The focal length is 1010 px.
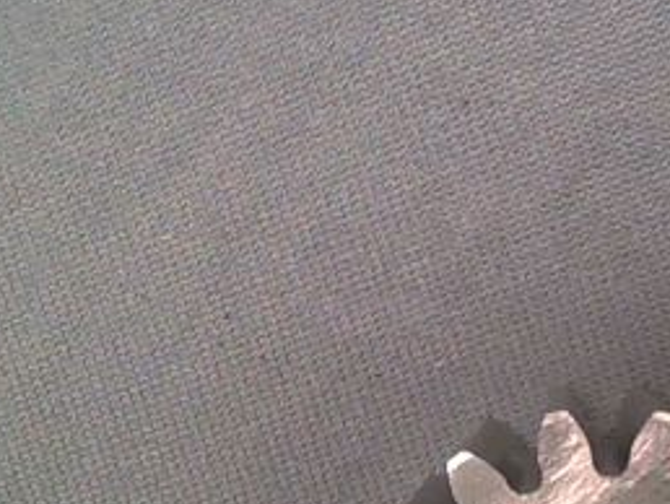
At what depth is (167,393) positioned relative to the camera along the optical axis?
0.365 feet

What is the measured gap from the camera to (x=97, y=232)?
4.50 inches

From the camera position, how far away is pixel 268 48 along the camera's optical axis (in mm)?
112

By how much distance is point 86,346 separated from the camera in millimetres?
113

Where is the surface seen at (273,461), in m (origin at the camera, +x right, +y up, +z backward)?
(-0.006, -0.022, -0.108)

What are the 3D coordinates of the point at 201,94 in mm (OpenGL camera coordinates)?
(-14, 16, -113)

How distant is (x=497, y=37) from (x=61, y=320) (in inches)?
2.19

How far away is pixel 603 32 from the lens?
105 millimetres

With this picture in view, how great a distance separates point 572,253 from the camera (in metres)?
0.104

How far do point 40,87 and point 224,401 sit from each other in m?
0.039

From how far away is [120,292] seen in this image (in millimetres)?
113

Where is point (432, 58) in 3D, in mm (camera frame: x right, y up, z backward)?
(10, 20, -108)

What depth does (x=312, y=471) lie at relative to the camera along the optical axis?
107mm

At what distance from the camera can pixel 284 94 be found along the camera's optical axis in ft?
0.365

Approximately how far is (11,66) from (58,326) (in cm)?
2.8

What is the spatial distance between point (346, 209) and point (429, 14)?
0.022m

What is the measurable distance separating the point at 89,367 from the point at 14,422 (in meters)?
0.010
